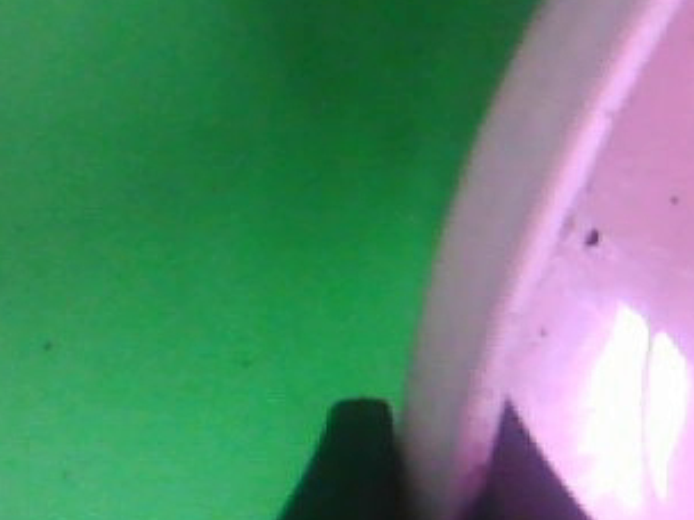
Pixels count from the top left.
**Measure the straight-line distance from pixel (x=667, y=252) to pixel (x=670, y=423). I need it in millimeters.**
About 22 millimeters.

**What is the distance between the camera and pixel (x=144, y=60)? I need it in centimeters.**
Pixel (x=144, y=60) sits about 15.4 centimeters away.

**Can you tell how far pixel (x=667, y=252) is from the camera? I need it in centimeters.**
Somewhere near 13.3 centimeters.

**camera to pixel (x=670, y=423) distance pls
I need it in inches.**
Maybe 5.5 inches.

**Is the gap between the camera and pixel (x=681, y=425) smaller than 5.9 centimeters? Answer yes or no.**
no

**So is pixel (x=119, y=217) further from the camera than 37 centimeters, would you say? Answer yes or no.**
no

